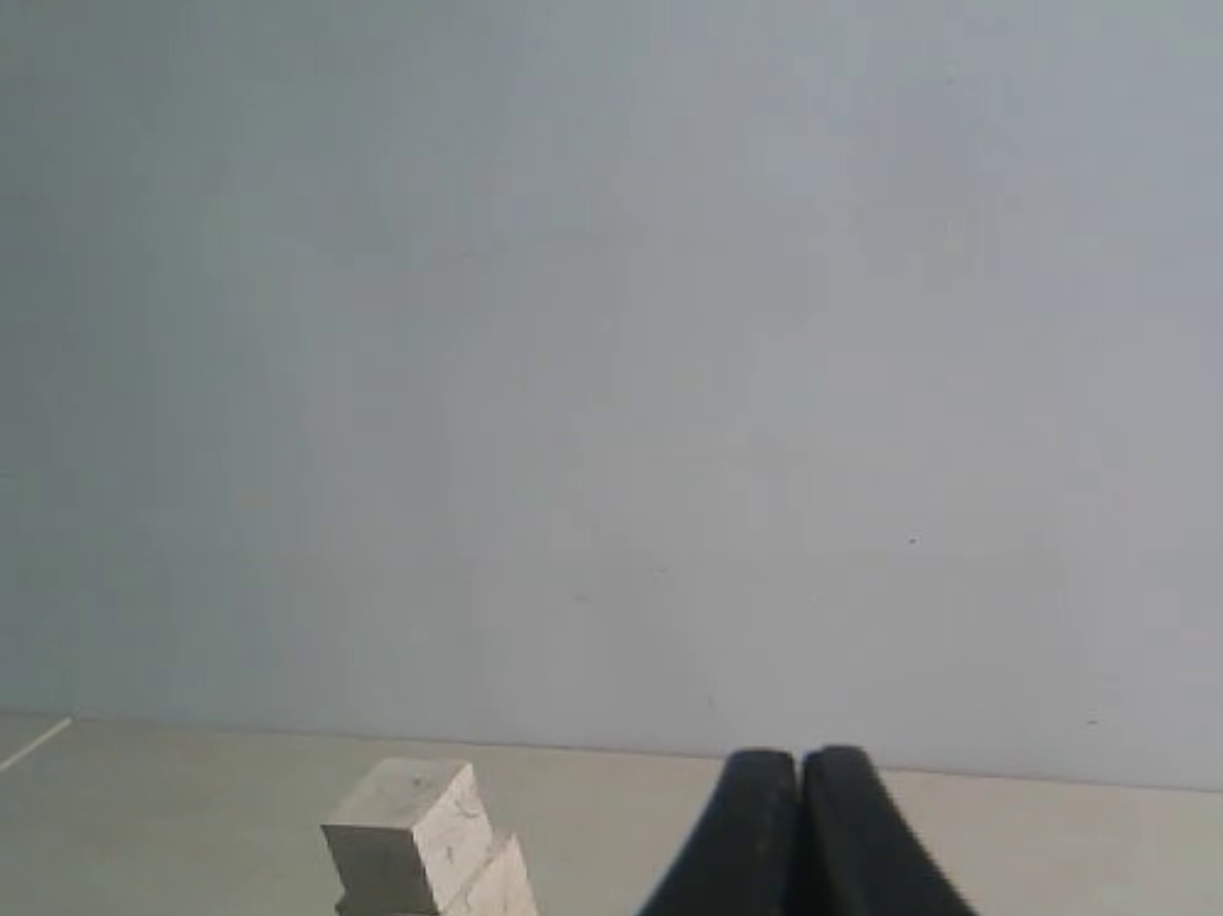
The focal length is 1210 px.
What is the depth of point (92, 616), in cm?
94.8
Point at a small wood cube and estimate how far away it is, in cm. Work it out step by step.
Location: (407, 833)
Opposite edges: (386, 759), (432, 913)
Apparent size = √((432 − 386)² + (913 − 759)²) = 161 px
Actual size ≈ 5.7 cm
Depth = focal length × actual size / apparent size = 1210 × 5.7 / 161 = 42.8 cm
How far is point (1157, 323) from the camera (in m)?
0.595
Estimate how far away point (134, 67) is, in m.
0.720
